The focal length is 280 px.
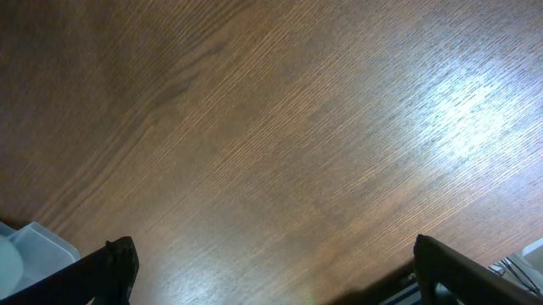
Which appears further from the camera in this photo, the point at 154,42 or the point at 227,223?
the point at 227,223

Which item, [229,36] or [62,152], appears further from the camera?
[62,152]

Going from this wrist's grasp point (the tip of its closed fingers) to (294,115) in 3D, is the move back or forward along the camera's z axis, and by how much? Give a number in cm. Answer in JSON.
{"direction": "forward", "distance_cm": 16.6}

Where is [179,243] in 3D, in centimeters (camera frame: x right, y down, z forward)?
(-10.6, 10.9, 32.4)

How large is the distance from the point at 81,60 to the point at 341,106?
9.56 inches

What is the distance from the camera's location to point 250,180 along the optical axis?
28.9 centimetres

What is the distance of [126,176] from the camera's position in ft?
0.963

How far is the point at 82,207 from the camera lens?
12.24 inches

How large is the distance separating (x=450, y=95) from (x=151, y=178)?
304mm

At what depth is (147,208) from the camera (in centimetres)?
30.8

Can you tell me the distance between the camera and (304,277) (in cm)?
33.5

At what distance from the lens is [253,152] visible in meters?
0.277

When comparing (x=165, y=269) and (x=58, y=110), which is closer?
(x=58, y=110)

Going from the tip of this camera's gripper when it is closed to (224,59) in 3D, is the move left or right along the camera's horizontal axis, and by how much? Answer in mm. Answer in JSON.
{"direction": "left", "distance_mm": 40}

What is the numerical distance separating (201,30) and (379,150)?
0.199 meters

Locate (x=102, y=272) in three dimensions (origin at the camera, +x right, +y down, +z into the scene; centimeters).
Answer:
(-4.7, 3.4, 7.6)

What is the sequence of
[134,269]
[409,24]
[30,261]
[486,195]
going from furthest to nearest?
1. [30,261]
2. [486,195]
3. [409,24]
4. [134,269]

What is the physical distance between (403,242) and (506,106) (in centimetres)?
17.0

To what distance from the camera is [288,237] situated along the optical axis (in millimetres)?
314

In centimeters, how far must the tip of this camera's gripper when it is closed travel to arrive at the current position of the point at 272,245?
23.6

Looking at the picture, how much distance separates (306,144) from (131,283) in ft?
0.666

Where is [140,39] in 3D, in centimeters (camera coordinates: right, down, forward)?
(-11.4, -9.9, 24.2)

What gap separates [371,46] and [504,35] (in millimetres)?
109

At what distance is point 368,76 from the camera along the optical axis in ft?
0.801

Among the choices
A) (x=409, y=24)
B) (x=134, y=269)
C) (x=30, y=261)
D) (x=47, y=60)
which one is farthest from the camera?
(x=30, y=261)

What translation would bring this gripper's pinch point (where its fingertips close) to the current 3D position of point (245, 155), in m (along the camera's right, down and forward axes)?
(-0.023, -0.031, 0.184)

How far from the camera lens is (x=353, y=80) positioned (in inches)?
9.69
